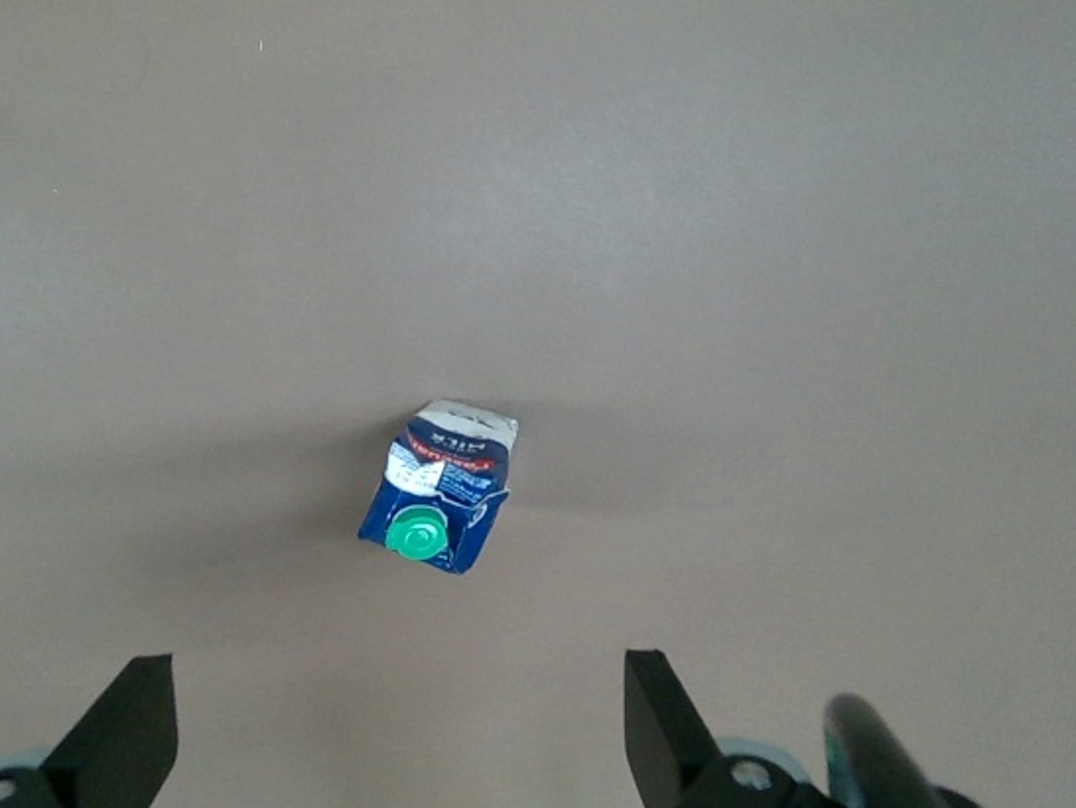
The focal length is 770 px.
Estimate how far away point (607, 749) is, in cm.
66.7
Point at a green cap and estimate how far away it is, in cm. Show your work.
Position in the image: (416, 537)
Opposite edges: (389, 532), (446, 532)
Size in pixels = 446 - 389 = 57 px
Actual size ≈ 3.2 cm
Depth = focal length · actual size / size in pixels = 770 · 3.2 / 57 = 43.2 cm
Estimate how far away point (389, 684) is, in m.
0.664
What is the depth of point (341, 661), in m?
0.662
